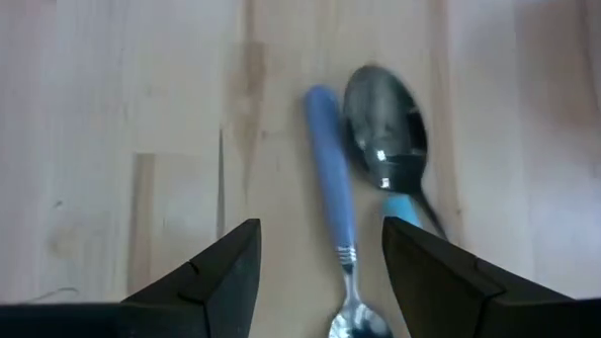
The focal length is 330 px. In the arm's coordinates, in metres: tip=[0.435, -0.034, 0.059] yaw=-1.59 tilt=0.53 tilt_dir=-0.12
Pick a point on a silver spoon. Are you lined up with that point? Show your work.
Silver spoon: at (385, 143)
Going straight down, the gripper lands at: (311, 234)
Gap right in the image: about 0.038 m
Gap up in the image: about 0.047 m
Image right, in the arm's axes = (cos(yaw), sin(yaw)) = (cos(-1.59), sin(-1.59)) = (-0.019, -1.000)
Image up, in the arm's axes = (-sin(yaw), cos(yaw)) = (1.000, -0.019)
Move = gap right * image right + gap up * image up = 0.038 * (-0.019, -1.000) + 0.047 * (1.000, -0.019) = (0.046, -0.039) m
Target = tip + move = (0.435, -0.034) + (0.046, -0.039) = (0.481, -0.073) m
Distance to move = sqrt(0.046^2 + (-0.039)^2) = 0.060 m
Lined up (within 0.02 m)? 0.060 >= 0.02, so no
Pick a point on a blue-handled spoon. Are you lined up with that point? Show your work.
Blue-handled spoon: at (330, 214)
Going straight down, the gripper lands at: (311, 234)
Gap right in the image: about 0.011 m
Gap up in the image: about 0.011 m
Image right, in the arm's axes = (cos(yaw), sin(yaw)) = (cos(-1.59), sin(-1.59)) = (-0.019, -1.000)
Image up, in the arm's axes = (-sin(yaw), cos(yaw)) = (1.000, -0.019)
Move = gap right * image right + gap up * image up = 0.011 * (-0.019, -1.000) + 0.011 * (1.000, -0.019) = (0.011, -0.011) m
Target = tip + move = (0.435, -0.034) + (0.011, -0.011) = (0.446, -0.045) m
Distance to move = sqrt(0.011^2 + (-0.011)^2) = 0.016 m
Lined up (within 0.02 m)? 0.016 < 0.02, so yes
